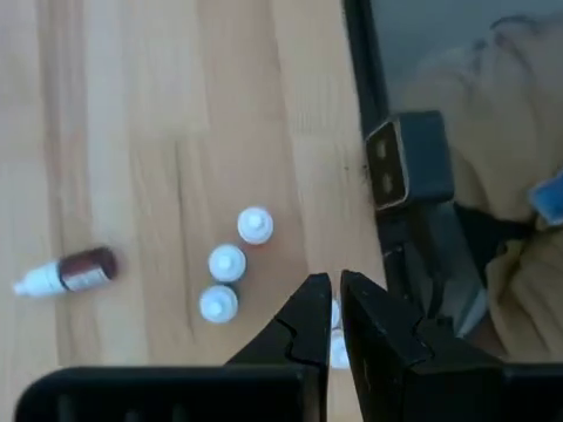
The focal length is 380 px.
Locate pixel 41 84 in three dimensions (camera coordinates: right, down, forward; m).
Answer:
(-0.139, -0.073, 0.225)

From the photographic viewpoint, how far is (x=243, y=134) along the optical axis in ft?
0.749

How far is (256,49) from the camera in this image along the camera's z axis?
236mm

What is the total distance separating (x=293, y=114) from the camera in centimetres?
23.2

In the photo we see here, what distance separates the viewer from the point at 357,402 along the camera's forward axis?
0.689 ft

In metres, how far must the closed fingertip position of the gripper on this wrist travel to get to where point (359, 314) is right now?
0.024

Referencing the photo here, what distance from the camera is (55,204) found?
0.216 m

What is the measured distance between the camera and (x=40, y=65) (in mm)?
227

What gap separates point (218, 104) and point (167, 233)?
0.269ft

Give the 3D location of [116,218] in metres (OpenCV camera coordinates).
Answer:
(-0.092, 0.004, 0.217)

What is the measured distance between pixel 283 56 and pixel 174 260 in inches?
5.50

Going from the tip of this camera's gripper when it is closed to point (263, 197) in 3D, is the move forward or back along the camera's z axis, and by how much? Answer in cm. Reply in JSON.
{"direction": "forward", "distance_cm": 11.4}

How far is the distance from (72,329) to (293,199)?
0.140 m

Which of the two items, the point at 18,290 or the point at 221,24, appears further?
the point at 221,24

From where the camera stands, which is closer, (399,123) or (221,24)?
(399,123)

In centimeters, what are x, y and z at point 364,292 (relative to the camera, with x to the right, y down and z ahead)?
(2.0, 1.9, 8.9)

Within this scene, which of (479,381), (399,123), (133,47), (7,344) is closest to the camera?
(479,381)

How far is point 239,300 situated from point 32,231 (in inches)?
4.73

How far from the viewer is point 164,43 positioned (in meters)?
0.234

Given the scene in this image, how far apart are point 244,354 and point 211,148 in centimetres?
17.8

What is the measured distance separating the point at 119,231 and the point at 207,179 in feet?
0.186

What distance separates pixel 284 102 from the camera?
0.232 m

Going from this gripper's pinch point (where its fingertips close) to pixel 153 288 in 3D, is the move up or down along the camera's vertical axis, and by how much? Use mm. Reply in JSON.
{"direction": "down", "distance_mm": 23}

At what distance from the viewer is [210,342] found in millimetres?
210

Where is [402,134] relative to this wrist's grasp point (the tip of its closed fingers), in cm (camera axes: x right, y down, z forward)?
(4.3, -5.7, 7.0)

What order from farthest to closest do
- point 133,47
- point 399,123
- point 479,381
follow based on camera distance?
1. point 133,47
2. point 399,123
3. point 479,381

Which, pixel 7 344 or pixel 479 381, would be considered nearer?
pixel 479 381
